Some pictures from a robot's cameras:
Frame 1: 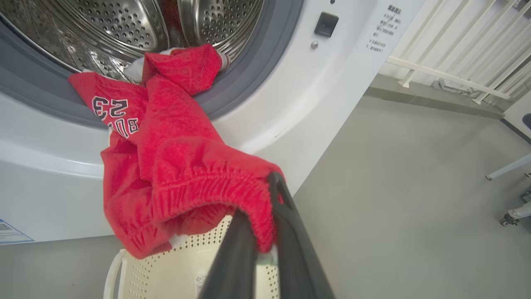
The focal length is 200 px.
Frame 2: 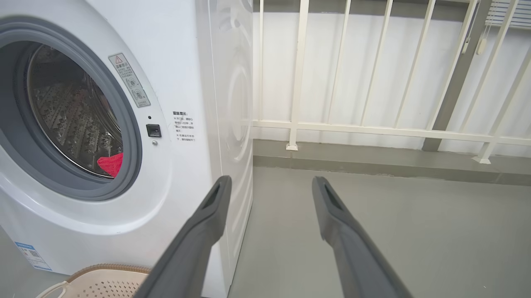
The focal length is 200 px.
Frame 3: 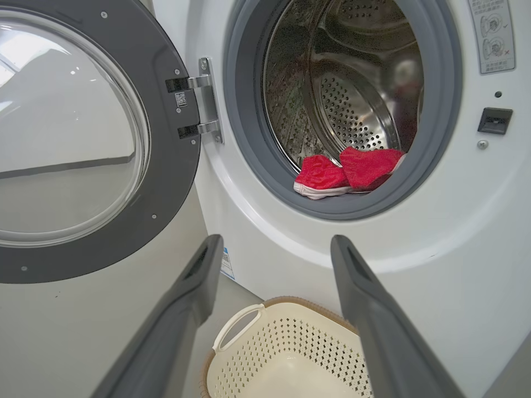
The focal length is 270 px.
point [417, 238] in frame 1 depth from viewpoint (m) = 0.620
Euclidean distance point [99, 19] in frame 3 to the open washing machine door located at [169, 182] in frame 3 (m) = 0.244
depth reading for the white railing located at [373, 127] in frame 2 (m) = 1.108
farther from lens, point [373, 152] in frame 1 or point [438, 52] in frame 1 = point [438, 52] in frame 1
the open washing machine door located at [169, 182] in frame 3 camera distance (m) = 0.464
